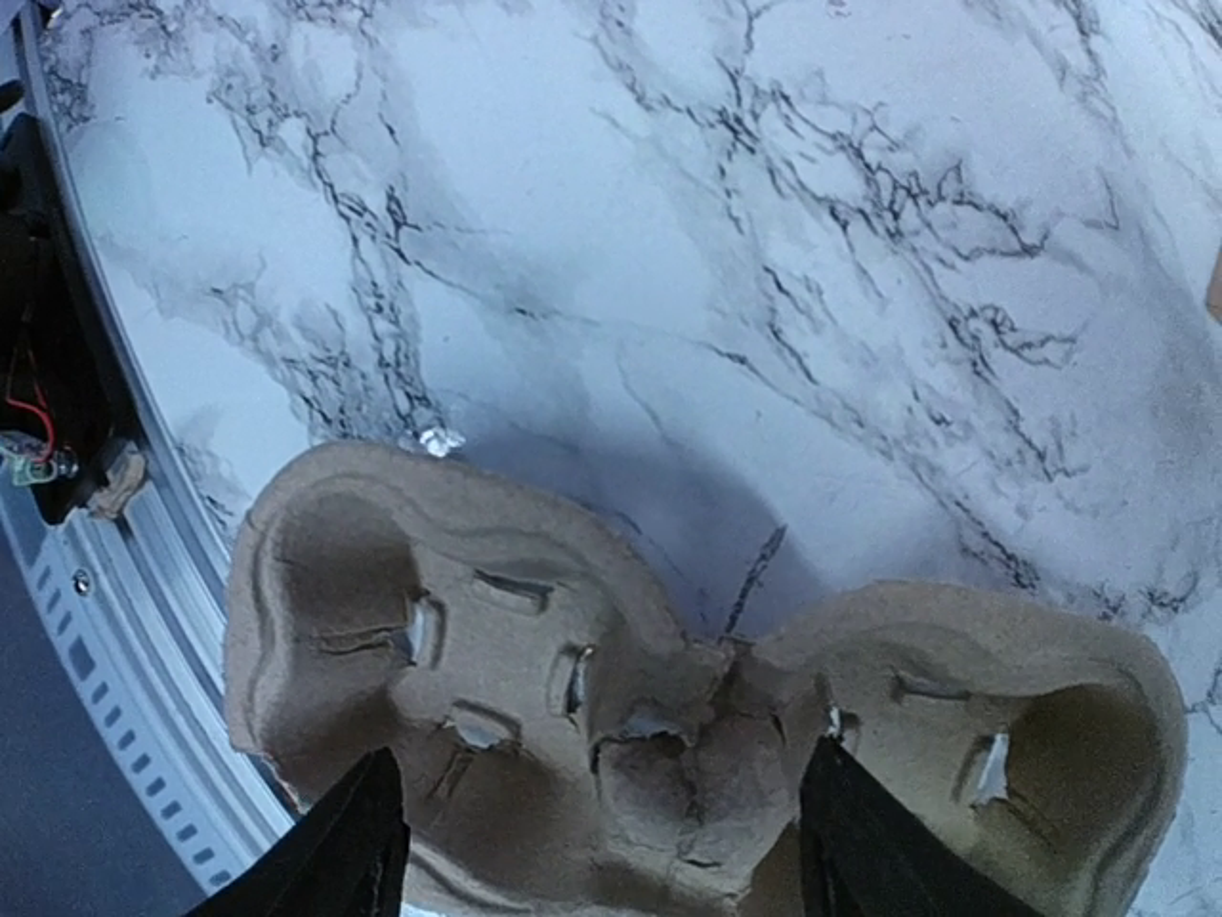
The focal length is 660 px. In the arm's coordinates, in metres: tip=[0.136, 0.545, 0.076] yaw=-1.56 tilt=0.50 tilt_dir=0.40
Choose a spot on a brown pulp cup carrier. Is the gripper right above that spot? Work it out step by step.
Brown pulp cup carrier: at (600, 763)
Spot straight below the gripper: (625, 731)
Error right in the image ≈ -0.004 m
Error up in the image ≈ -0.006 m
Image right, in the arm's axes = (cos(yaw), sin(yaw)) = (cos(-1.56), sin(-1.56)) = (0.011, -1.000)
Image up, in the arm's axes = (-sin(yaw), cos(yaw)) = (1.000, 0.011)
Move = error right * image right + error up * image up = -0.004 * (0.011, -1.000) + (-0.006) * (1.000, 0.011) = (-0.006, 0.004) m
Target = tip + move = (0.136, 0.545) + (-0.006, 0.004) = (0.130, 0.549) m
Length of the move = sqrt((-0.006)^2 + 0.004^2) = 0.007 m
Lined up (within 0.02 m)? 0.007 < 0.02, so yes
